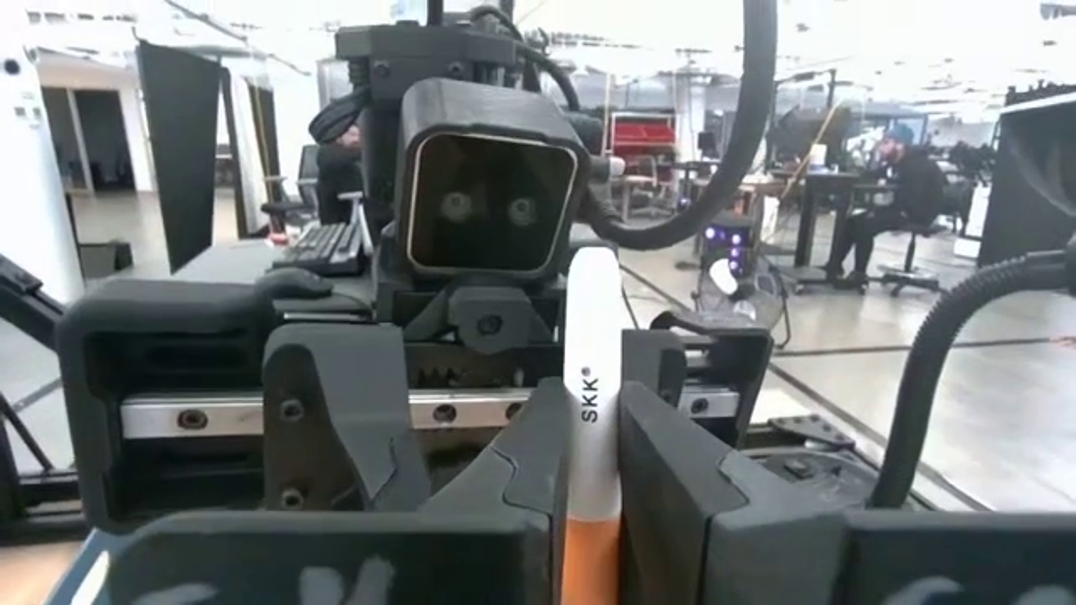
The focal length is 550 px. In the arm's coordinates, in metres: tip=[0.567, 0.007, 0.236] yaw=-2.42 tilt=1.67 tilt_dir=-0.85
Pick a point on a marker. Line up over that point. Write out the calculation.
Marker: at (592, 316)
Going straight down, the gripper lands at: (592, 397)
Offset right in the picture ~ -0.002 m
Offset up in the picture ~ -0.002 m
Picture right, in the arm's axes = (cos(yaw), sin(yaw)) = (cos(-2.42), sin(-2.42)) = (-0.751, -0.661)
Picture up, in the arm's axes = (-sin(yaw), cos(yaw)) = (0.661, -0.751)
Move = offset right * picture right + offset up * picture up = -0.002 * (-0.751, -0.661) + (-0.002) * (0.661, -0.751) = (0.000, 0.003) m
Target = tip + move = (0.567, 0.007) + (0.000, 0.003) = (0.567, 0.010) m
Distance to move = sqrt(0.000**2 + 0.003**2) = 0.003 m
Lined up to begin with (within 0.02 m)? 0.003 < 0.02, so yes
